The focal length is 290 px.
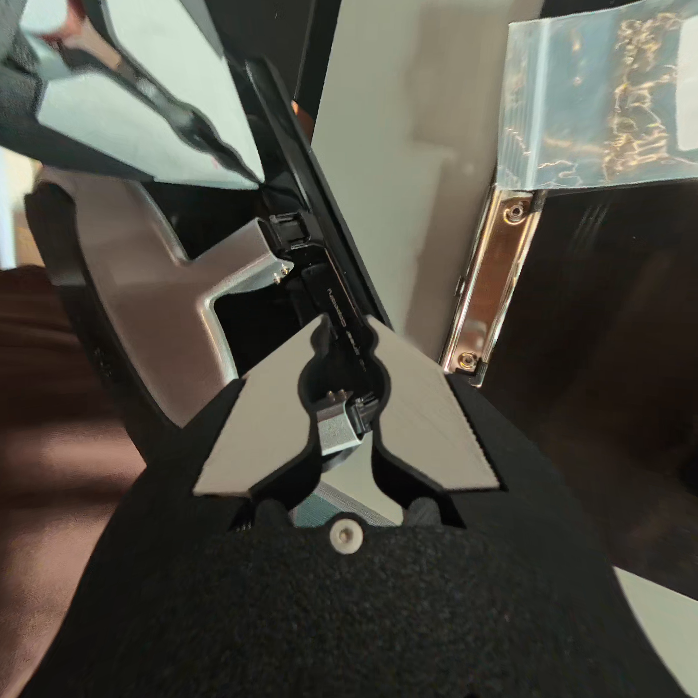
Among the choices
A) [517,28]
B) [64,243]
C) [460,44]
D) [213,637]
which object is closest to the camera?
[213,637]

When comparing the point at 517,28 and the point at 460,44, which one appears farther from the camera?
the point at 460,44

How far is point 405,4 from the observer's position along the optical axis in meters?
0.161

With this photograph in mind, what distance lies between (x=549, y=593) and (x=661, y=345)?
17.3 cm

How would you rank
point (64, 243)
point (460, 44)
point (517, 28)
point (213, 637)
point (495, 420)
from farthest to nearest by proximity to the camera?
1. point (64, 243)
2. point (460, 44)
3. point (517, 28)
4. point (495, 420)
5. point (213, 637)

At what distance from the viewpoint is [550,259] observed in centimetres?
16.0

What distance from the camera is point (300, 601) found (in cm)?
4.4

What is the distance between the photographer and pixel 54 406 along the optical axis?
0.209 m

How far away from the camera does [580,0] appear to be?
134 millimetres

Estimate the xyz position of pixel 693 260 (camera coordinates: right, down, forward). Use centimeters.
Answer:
(16.5, -4.2, 14.0)

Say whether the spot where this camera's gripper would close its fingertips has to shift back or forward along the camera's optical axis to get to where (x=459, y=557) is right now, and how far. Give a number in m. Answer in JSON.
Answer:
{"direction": "back", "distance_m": 0.104}

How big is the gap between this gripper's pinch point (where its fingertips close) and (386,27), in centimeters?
17.0

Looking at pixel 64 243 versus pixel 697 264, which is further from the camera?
pixel 64 243

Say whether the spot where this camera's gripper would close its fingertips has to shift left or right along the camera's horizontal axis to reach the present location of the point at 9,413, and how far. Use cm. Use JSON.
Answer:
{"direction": "left", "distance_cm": 21.7}

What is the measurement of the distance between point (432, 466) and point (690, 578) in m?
0.231

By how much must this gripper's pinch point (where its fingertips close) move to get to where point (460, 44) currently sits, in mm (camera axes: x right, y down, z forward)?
(60, -148, 3)

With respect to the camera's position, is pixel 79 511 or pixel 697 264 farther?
pixel 79 511

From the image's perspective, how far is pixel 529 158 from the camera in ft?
0.474

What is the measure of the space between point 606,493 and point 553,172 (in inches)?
7.27

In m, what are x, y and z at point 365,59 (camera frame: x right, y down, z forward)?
(0.010, -0.172, 0.174)

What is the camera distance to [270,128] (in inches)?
7.03

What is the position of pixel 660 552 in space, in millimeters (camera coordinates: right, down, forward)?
(183, 119, 172)

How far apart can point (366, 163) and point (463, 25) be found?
0.078 metres

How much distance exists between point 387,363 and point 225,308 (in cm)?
13.7

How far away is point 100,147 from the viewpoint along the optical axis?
0.113 metres

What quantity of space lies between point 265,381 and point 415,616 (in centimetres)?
6.8

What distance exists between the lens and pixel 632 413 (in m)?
0.162
